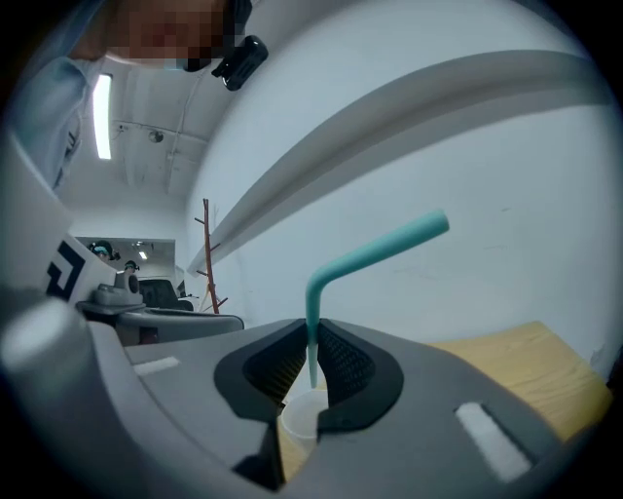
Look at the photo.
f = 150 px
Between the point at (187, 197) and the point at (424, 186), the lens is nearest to the point at (424, 186).
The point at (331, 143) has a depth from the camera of 47.6 centimeters.
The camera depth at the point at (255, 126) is 65.3 centimeters.
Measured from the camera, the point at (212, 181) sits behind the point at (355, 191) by 59.6 centimeters.
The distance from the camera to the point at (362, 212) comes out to 47.4 centimeters.
